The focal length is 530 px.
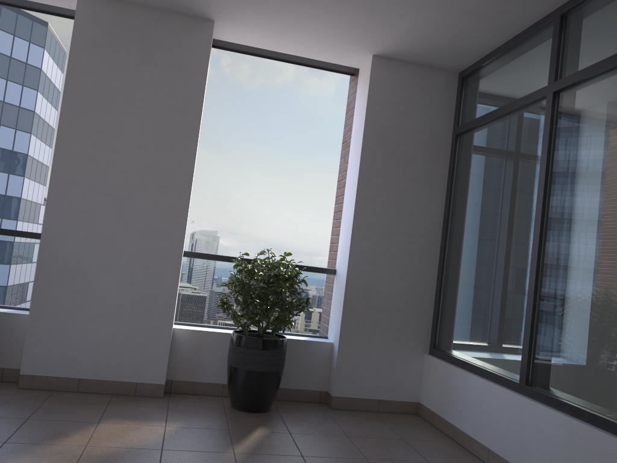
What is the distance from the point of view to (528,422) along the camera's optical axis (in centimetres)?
305

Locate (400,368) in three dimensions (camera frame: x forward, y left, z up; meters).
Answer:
(4.39, -0.76, -1.12)

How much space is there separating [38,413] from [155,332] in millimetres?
942

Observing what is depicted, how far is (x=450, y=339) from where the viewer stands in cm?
417

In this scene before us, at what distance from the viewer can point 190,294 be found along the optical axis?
14.4 ft

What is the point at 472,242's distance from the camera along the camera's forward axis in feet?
13.3

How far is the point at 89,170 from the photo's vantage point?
3.92 m

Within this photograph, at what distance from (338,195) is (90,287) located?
7.35 ft

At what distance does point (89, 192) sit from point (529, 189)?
3.07 metres

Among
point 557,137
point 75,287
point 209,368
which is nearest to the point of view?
point 557,137

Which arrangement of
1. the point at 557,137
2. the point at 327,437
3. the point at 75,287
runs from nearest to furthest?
the point at 557,137
the point at 327,437
the point at 75,287

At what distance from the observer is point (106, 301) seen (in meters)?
3.91

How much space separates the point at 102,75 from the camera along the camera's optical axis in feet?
13.0

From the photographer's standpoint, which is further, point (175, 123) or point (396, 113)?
point (396, 113)

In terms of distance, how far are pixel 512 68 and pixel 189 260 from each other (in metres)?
2.87

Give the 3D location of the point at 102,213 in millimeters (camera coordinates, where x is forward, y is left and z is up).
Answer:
(3932, 1514, 131)

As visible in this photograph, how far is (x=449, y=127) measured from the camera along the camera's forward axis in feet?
14.9

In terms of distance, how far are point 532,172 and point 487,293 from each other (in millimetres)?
896

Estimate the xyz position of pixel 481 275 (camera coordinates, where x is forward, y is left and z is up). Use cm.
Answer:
(386, -125, -32)

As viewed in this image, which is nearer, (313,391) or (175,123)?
(175,123)

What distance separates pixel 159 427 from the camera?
3315 mm

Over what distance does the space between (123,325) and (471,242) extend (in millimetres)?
2672
